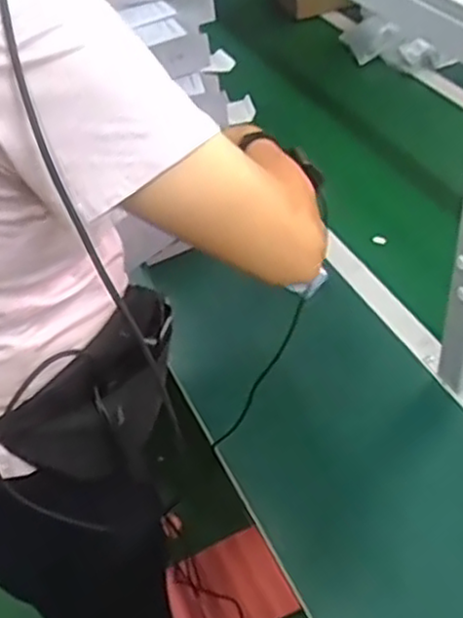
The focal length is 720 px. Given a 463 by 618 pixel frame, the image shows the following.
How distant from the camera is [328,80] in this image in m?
1.42

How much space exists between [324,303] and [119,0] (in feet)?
1.98

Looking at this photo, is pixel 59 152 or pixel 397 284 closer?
pixel 59 152

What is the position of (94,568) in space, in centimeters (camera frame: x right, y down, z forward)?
(-20.1, 37.4, 109.2)

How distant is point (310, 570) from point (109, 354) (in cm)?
46.5

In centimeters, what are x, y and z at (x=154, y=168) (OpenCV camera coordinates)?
(-5.7, -10.5, 52.9)

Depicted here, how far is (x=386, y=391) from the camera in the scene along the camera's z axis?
0.95 meters

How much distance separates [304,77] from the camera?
1444 millimetres

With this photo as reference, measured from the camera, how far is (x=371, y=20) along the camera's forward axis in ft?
4.98

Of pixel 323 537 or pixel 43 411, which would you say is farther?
pixel 323 537

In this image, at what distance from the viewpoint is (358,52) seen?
153.6 centimetres

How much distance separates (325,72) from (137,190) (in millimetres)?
1008

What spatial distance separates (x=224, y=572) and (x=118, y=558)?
1.559ft

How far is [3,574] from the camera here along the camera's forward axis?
106.7 cm

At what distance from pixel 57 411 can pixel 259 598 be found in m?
0.87

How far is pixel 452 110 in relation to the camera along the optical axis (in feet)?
4.20

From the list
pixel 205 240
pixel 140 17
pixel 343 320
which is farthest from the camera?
pixel 140 17

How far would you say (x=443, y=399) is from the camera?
939 mm

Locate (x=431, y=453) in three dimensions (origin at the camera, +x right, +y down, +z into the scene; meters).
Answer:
(0.234, 0.167, 0.893)

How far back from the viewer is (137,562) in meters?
1.11

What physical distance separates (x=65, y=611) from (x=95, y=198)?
766 mm

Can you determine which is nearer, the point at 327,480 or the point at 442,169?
the point at 327,480

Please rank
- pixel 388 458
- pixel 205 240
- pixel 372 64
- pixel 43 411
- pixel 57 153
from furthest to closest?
pixel 372 64 → pixel 388 458 → pixel 43 411 → pixel 205 240 → pixel 57 153
